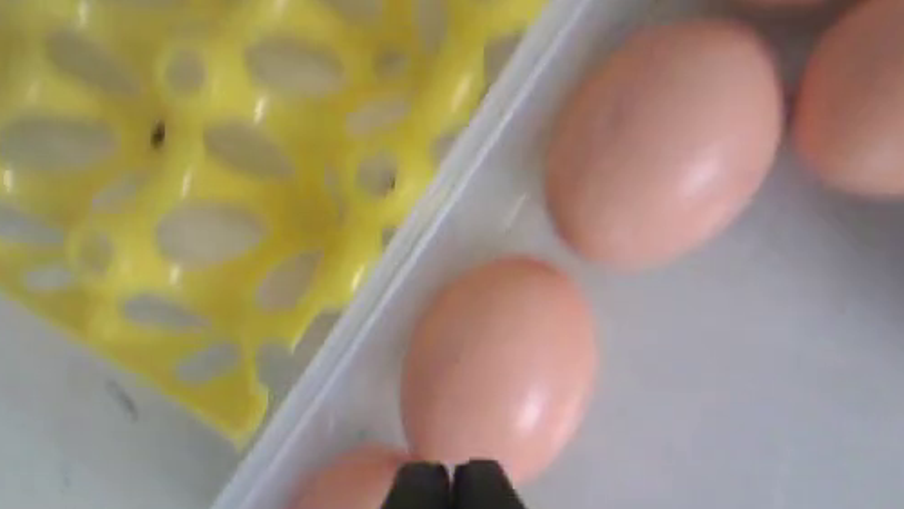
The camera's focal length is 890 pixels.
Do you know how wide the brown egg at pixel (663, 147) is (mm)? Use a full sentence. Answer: To fit around the brown egg at pixel (663, 147), the fingers should spread 55 mm.
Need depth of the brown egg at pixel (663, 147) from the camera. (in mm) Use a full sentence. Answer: The brown egg at pixel (663, 147) is at a depth of 173 mm.
